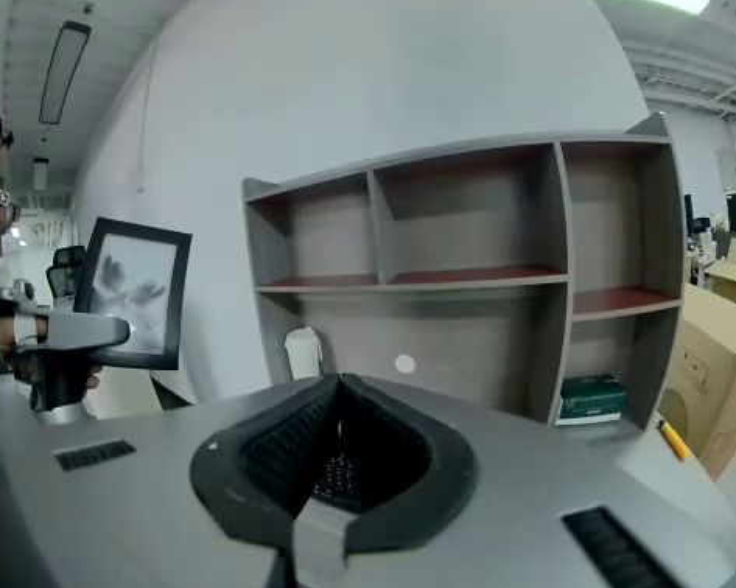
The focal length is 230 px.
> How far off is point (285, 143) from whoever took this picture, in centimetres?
About 54.5cm
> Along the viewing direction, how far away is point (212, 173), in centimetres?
About 65.8cm
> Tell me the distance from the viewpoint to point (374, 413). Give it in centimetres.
About 8.9cm
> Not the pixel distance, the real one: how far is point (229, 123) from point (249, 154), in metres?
About 0.185m
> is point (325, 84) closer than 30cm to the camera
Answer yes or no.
No
